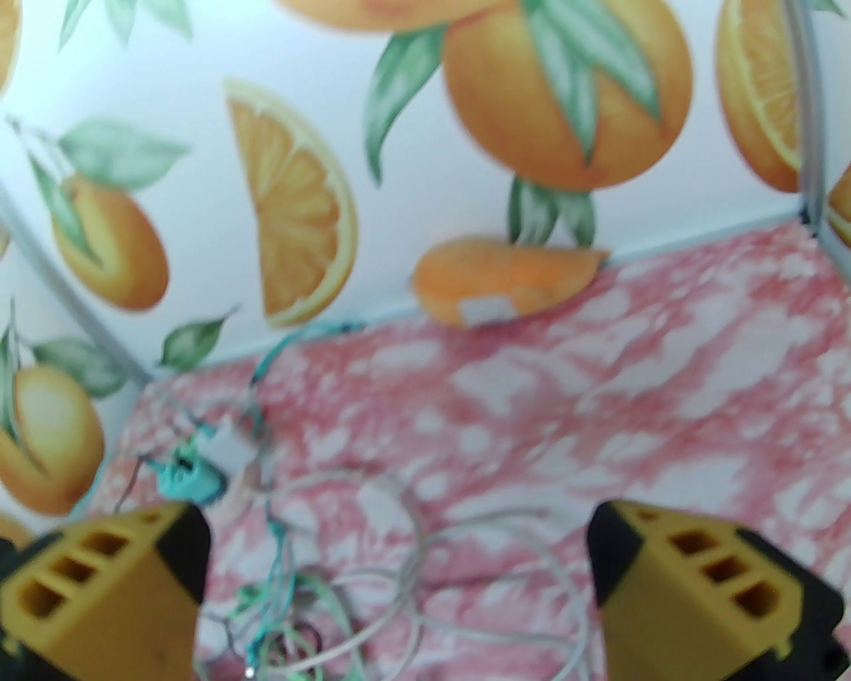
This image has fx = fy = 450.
### need width of the orange plush toy at x=468, y=282
Roughly is fine. Answer in a sentence.
The true width of the orange plush toy at x=468, y=282 is 7 cm.

